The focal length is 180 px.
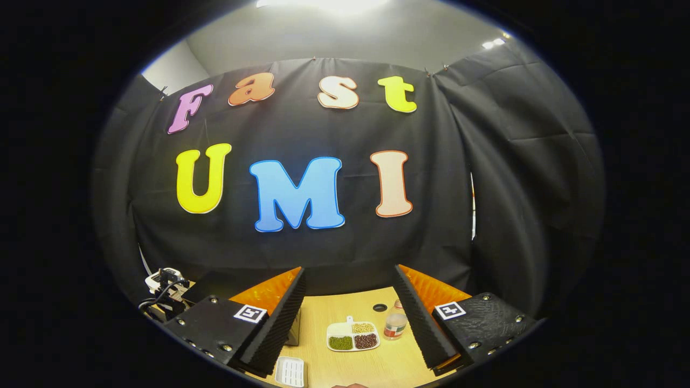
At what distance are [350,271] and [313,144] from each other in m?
0.571

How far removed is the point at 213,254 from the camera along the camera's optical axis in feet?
1.675

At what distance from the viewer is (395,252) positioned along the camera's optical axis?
0.658 m

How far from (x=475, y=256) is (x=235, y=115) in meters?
1.343

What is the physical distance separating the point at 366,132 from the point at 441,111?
466 millimetres

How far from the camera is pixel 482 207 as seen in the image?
1.984ft

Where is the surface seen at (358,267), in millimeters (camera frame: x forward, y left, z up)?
(625, -50, -308)

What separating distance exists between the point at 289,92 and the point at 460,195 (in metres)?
0.926

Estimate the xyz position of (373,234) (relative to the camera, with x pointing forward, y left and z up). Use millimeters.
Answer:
(644, -107, -162)

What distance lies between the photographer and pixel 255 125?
564mm

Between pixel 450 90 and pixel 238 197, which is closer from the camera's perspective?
pixel 238 197

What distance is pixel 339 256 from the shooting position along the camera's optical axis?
24.16 inches

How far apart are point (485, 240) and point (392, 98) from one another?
87.5 cm

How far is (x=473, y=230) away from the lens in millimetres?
665

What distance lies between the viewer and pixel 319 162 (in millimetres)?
611

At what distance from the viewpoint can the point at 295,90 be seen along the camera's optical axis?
0.598m

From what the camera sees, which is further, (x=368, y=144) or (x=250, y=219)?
(x=368, y=144)

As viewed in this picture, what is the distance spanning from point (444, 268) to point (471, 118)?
0.837 meters

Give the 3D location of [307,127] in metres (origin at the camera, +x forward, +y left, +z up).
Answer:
(0.605, 0.147, 0.302)

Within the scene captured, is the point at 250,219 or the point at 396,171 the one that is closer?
the point at 250,219

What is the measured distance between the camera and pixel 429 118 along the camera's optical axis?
2.304ft
